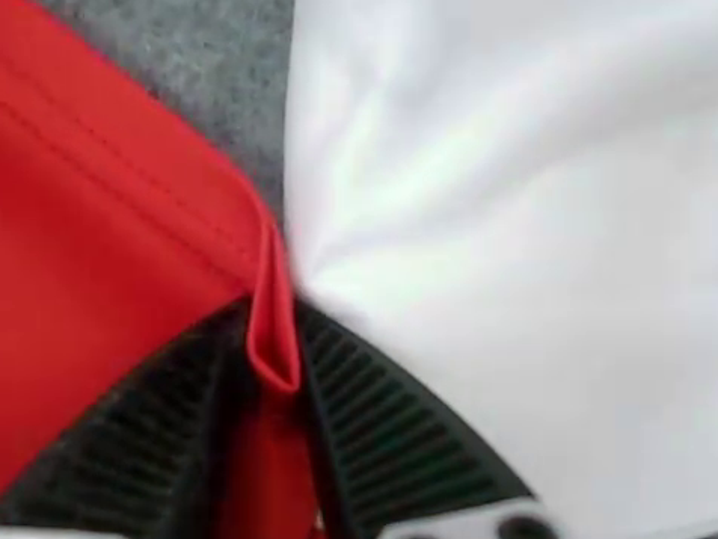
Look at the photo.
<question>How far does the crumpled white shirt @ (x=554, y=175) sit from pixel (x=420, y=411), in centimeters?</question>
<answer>about 6.0 centimeters</answer>
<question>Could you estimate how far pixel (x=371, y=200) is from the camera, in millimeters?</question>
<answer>about 126 millimeters</answer>
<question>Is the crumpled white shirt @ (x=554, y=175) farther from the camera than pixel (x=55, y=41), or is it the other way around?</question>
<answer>the crumpled white shirt @ (x=554, y=175)</answer>
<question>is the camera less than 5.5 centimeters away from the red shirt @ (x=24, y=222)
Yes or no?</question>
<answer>no</answer>
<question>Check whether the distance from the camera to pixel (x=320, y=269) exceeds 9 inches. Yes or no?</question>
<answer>no</answer>
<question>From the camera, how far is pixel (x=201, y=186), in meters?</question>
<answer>about 0.118 meters</answer>
